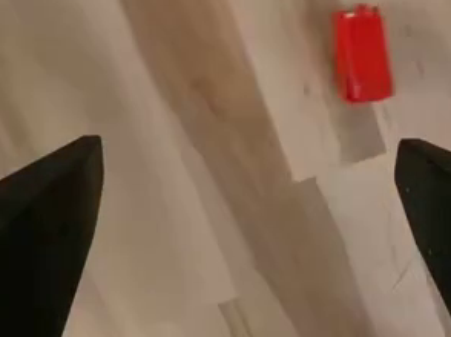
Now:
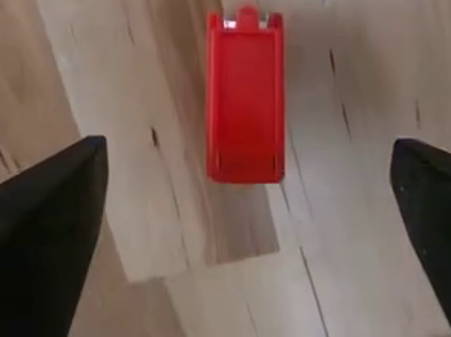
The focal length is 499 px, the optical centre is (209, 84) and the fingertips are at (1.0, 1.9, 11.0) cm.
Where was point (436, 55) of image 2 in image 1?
out of view
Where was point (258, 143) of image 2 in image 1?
[375, 86]
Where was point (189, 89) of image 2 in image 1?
[324, 57]
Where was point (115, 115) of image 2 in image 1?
[283, 79]
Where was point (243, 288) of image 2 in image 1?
[365, 179]
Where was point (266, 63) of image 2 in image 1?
[376, 35]
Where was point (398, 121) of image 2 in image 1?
[450, 65]
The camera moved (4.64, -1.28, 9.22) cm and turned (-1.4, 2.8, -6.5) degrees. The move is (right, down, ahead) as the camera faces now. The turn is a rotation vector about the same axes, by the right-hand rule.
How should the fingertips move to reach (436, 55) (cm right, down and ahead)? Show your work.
Same point in image 1: out of view, so can't triangulate
Depth ≈ 12.6 cm
Right of the camera = (x - centre x) * depth / focal length = (436 - 209) * 12.6 / 499 = 5.7 cm
Down from the camera = (y - centre y) * depth / focal length = (55 - 84) * 12.6 / 499 = -0.7 cm
Offset = (right, down, depth) - fingertips = (5.7, -0.7, 12.6) - (1.0, 1.9, 11.0) = (4.7, -2.6, 1.6) cm
Would the fingertips close on that exact spot? no
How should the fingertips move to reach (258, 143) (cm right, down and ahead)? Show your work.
Same point in image 1: (375, 86)
Lens distortion: small
Corrected for the turn = (375, 86) rotated by (1.4, -2.8, 6.5) degrees = (348, 91)
Shift in x = 348 - 258 = 90 px
Pixels from centre = 348 - 209 = 139 px
Depth = (focal length * move right - pixels from centre * move ahead) / shift = (499 * 4.64 - 139 * 9.22) / 90 = (2315.36 - 1281.58) / 90 = 1033.78 / 90 = 11.5 cm
Right of the camera = (x - centre x) * depth / focal length = (258 - 209) * 11.5 / 499 = 1.1 cm
Down from the camera = (y - centre y) * depth / focal length = (143 - 84) * 11.5 / 499 = 1.4 cm
Offset = (right, down, depth) - fingertips = (1.1, 1.4, 11.5) - (1.0, 1.9, 11.0) = (0.1, -0.5, 0.5) cm
Would the fingertips close on that exact spot? maybe
